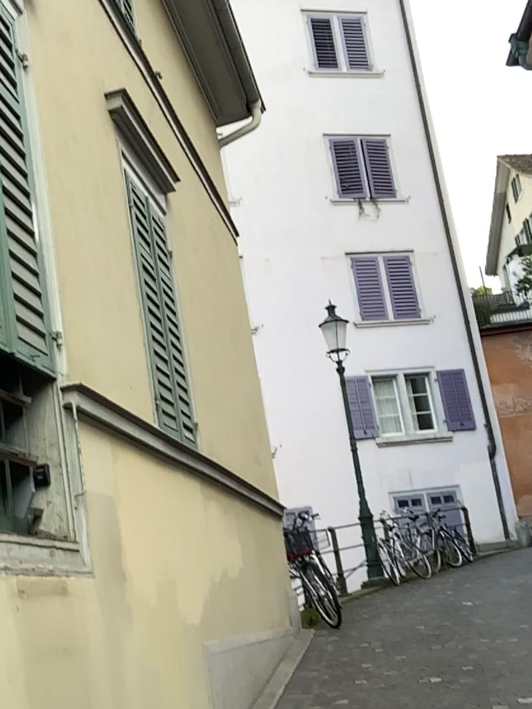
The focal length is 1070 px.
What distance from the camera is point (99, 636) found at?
412 cm

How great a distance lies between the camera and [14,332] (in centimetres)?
402

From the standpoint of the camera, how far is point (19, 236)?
166 inches

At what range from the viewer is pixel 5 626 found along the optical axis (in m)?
3.23
